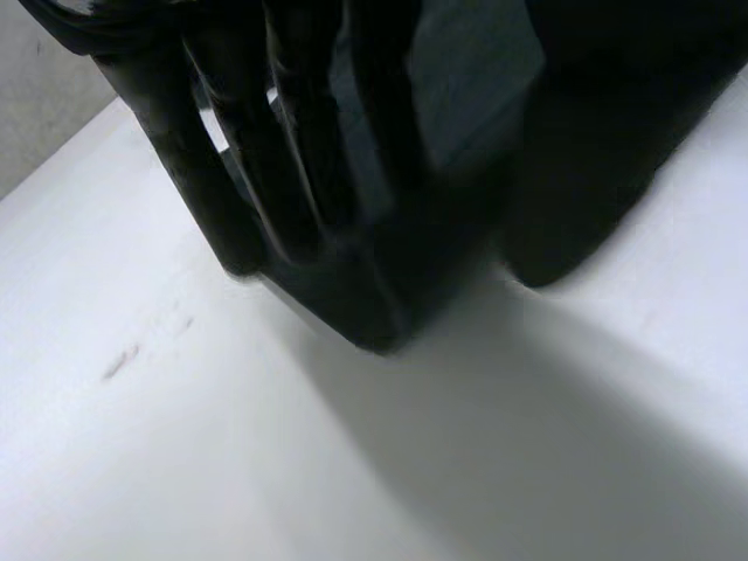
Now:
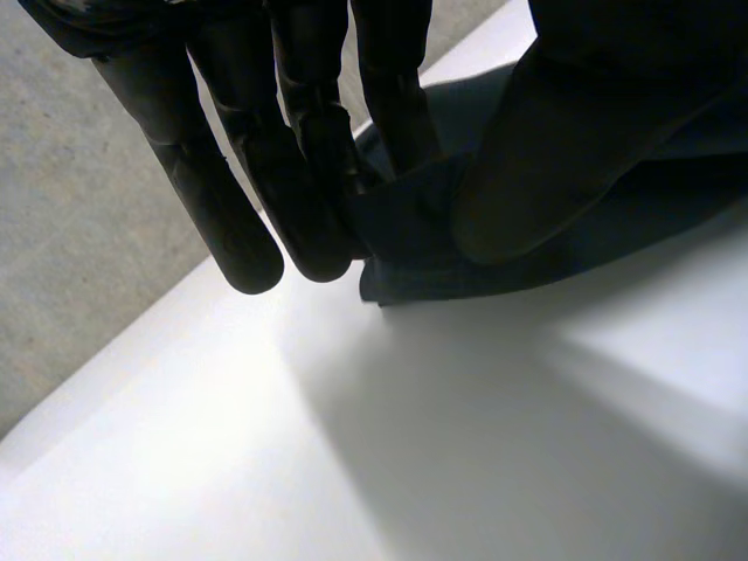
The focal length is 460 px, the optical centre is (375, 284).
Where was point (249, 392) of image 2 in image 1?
[104, 196]
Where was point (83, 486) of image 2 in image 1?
[6, 263]
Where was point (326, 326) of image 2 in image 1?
[147, 159]
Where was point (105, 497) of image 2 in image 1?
[23, 260]
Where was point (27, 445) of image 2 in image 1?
out of view
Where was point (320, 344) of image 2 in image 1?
[142, 167]
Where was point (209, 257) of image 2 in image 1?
[81, 131]
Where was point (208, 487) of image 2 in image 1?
[82, 237]
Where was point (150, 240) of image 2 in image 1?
[26, 114]
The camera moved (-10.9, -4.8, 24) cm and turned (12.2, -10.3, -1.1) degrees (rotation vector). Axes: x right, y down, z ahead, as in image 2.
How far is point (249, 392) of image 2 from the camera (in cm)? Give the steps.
In image 1: (104, 196)
Lens distortion: small
With the camera's turn undone = (104, 196) rotated by (-12.2, 10.3, 1.1) degrees = (210, 294)
Shift in y = 294 - 392 = -98 px
Pixels from centre = 294 - 284 = 10 px
Depth = (focal length * move down - pixels from centre * move ahead) / shift = (460 * (-4.8) - 10 * 24) / (-98) = (-2208 - 240) / (-98) = -2448 / (-98) = 25.0 cm
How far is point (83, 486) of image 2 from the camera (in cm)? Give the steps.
In image 1: (6, 263)
Lens distortion: small
With the camera's turn undone = (6, 263) rotated by (-12.2, 10.3, 1.1) degrees = (122, 353)
Shift in y = 353 - 486 = -133 px
Pixels from centre = 353 - 284 = 69 px
Depth = (focal length * move down - pixels from centre * move ahead) / shift = (460 * (-4.8) - 69 * 24) / (-133) = (-2208 - 1656) / (-133) = -3864 / (-133) = 29.1 cm
